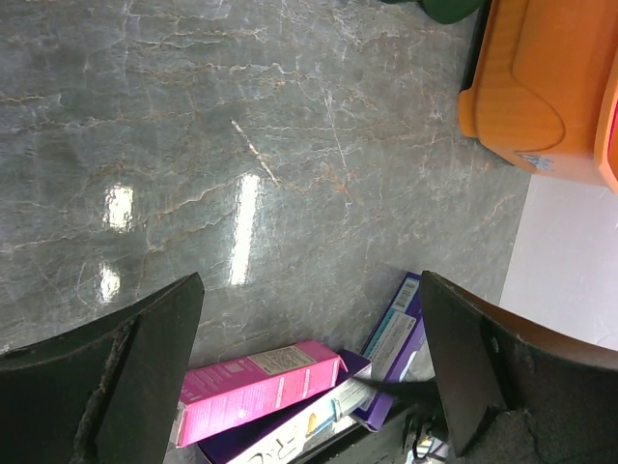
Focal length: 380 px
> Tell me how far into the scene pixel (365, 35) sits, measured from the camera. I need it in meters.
around 0.338 meters
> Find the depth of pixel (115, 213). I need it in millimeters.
around 222 millimeters
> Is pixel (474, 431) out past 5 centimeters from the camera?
yep
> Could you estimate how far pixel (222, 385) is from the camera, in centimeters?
around 27.2 centimeters
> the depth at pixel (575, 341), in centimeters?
around 8.1 centimeters
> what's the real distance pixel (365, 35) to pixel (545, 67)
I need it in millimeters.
around 215 millimeters
